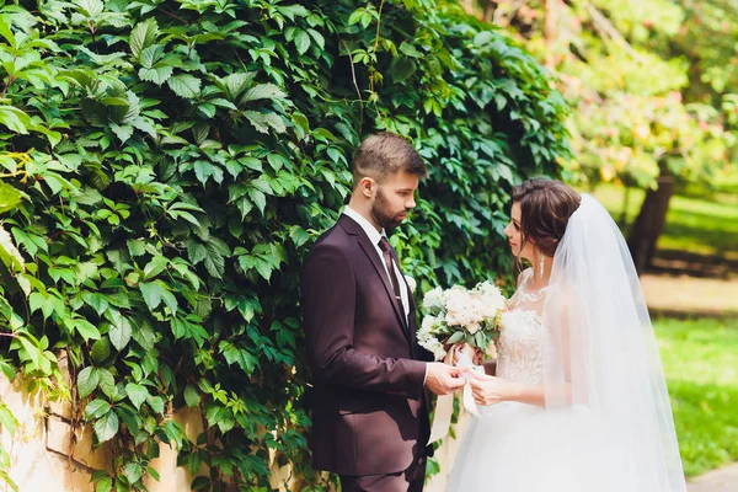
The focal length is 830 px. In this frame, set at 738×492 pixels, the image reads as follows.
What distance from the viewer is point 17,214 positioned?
2631 mm

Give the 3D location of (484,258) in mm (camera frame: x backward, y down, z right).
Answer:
(-5023, 78, 699)

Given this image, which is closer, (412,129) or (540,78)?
(412,129)

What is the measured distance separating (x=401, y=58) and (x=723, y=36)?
11139 mm

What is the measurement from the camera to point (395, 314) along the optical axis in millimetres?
3219

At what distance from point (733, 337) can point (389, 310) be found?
1161 cm

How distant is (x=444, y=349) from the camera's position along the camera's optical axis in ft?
11.0

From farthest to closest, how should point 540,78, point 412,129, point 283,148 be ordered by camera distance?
point 540,78, point 412,129, point 283,148

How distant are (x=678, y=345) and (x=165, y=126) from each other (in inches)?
421

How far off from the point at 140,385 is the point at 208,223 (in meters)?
0.65

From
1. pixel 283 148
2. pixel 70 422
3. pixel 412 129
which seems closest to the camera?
pixel 70 422

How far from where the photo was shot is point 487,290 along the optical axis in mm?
3389

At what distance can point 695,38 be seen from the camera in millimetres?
13344

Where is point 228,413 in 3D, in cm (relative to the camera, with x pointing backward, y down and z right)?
(-314, 64, -54)

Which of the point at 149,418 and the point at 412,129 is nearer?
the point at 149,418

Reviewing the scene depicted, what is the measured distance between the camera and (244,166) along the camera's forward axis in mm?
3145

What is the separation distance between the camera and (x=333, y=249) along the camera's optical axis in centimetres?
304

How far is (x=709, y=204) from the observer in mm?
29438

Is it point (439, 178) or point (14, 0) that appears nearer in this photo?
point (14, 0)

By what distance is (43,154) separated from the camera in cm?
266

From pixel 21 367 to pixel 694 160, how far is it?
10048 millimetres

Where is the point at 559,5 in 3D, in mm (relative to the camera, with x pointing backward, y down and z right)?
(-8664, -2521, 1992)

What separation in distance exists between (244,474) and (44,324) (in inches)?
40.8
